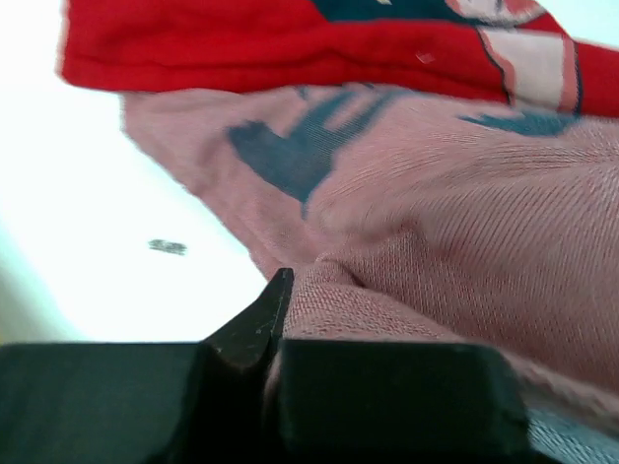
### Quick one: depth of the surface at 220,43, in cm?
31.2 cm

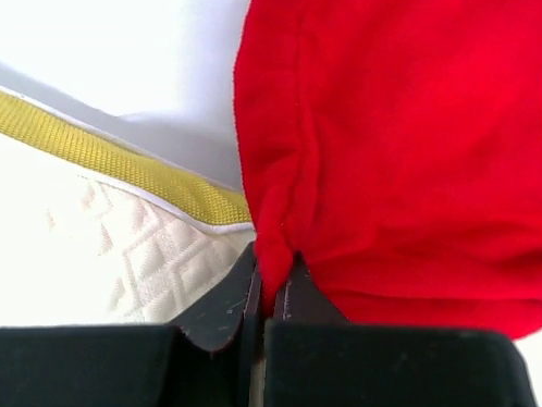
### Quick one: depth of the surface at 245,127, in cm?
16.9 cm

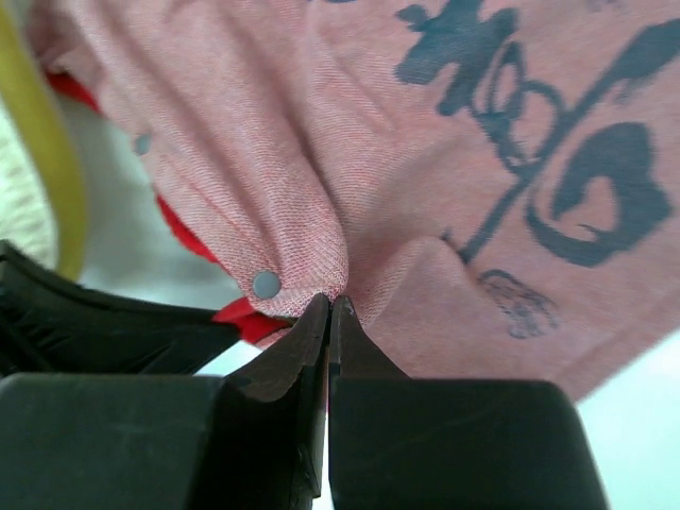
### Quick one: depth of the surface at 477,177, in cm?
26.7 cm

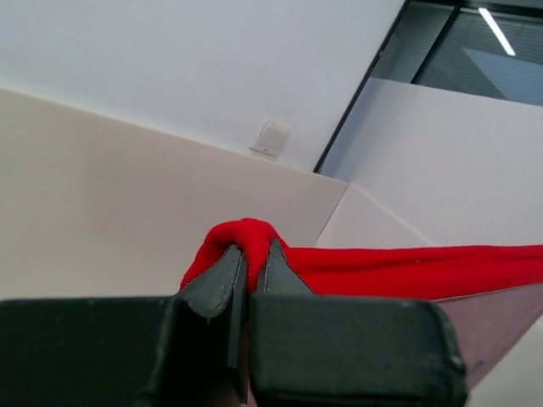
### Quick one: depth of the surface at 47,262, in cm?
66.5 cm

